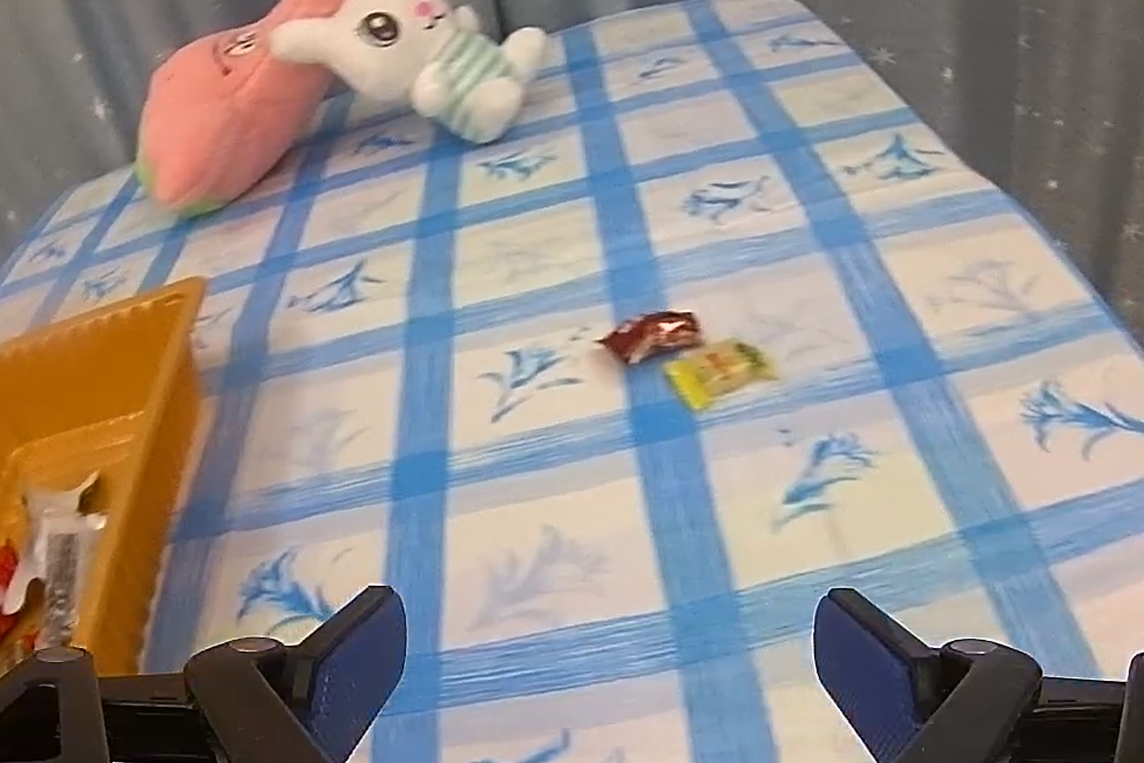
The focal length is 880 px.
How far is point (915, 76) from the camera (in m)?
0.916
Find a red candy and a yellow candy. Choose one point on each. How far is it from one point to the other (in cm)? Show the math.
Red candy: at (651, 336), depth ≈ 42.2 cm
Yellow candy: at (722, 371), depth ≈ 40.1 cm
Difference in the image plane ≈ 3.6 cm
Depth difference = 42.2 − 40.1 = 2.1 cm
Total distance = √(difference in the image plane² + depth difference²) = √(3.6² + 2.1²) = 4.2 cm
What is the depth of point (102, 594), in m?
0.299
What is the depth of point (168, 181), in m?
0.585
